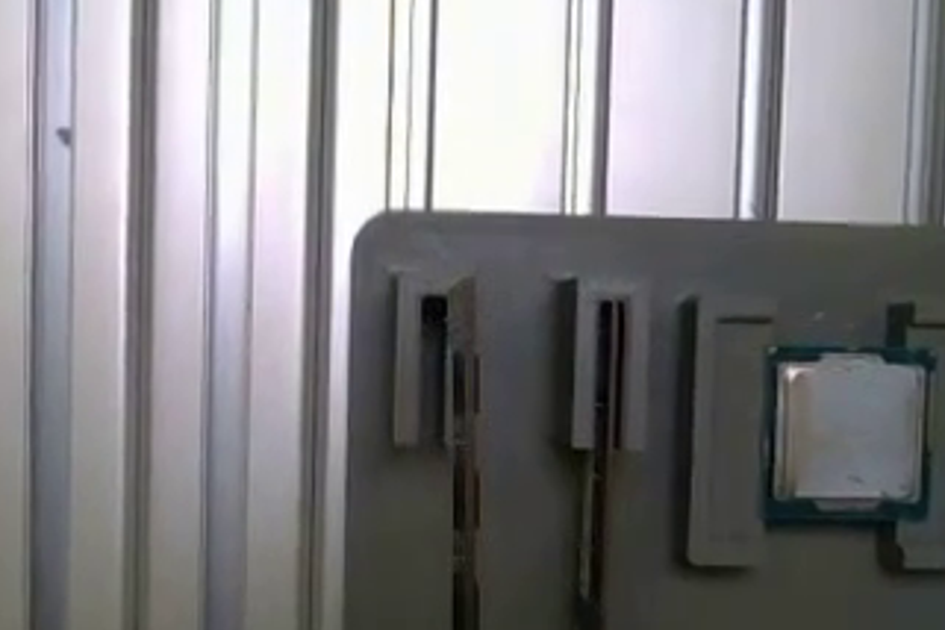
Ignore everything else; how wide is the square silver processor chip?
0.032 m or so.
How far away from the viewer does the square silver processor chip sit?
It's about 0.244 m away.
